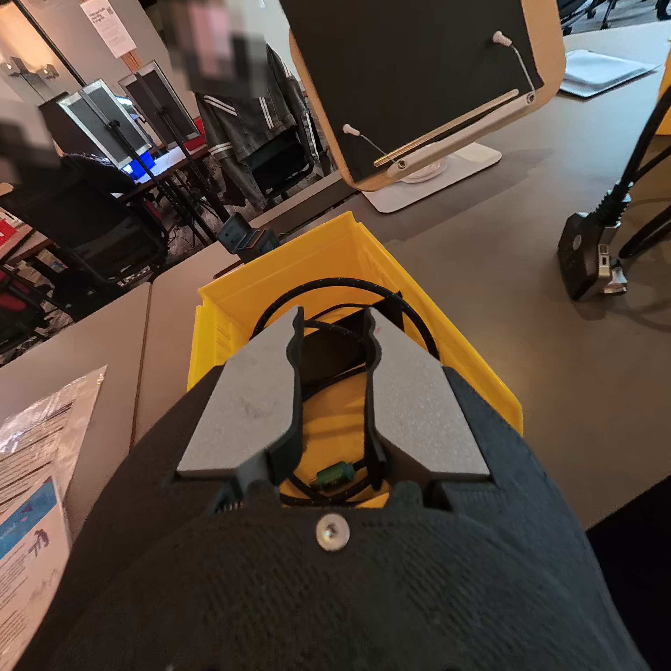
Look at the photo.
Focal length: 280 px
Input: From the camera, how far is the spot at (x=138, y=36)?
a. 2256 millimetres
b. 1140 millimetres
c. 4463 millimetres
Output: c
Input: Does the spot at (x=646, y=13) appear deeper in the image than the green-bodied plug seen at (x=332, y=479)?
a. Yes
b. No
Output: a
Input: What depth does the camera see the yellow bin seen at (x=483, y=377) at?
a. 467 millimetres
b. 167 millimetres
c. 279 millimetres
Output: b
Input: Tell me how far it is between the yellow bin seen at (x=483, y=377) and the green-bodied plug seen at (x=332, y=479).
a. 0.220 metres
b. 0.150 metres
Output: b
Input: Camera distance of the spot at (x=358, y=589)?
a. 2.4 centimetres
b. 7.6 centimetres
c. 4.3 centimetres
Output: c
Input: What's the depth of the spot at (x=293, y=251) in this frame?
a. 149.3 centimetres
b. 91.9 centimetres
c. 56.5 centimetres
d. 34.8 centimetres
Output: d
